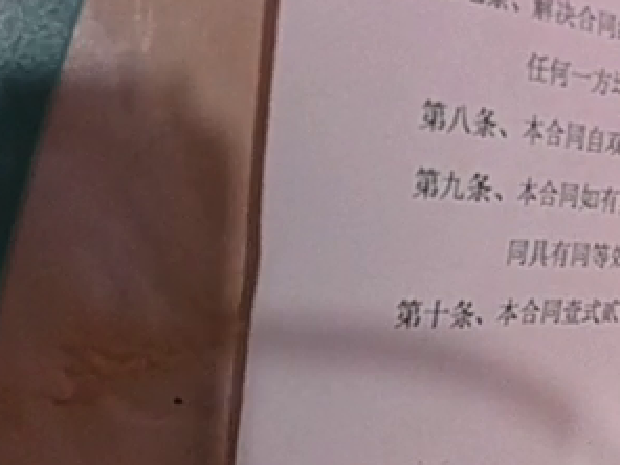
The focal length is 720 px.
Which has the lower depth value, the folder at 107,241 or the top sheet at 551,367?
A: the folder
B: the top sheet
A: the folder
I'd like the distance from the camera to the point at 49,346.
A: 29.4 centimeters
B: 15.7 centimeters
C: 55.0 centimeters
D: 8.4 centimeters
D: 8.4 centimeters
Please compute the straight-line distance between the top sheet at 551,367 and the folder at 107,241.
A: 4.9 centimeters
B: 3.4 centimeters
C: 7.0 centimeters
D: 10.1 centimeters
C: 7.0 centimeters
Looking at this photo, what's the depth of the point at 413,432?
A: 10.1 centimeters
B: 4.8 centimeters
A: 10.1 centimeters
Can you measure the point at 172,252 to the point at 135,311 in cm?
0.9 centimeters
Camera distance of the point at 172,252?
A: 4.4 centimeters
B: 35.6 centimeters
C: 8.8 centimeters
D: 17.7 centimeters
C: 8.8 centimeters
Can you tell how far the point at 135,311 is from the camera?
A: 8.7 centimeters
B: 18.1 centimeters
A: 8.7 centimeters
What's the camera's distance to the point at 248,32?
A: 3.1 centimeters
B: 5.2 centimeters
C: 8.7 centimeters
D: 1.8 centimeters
C: 8.7 centimeters
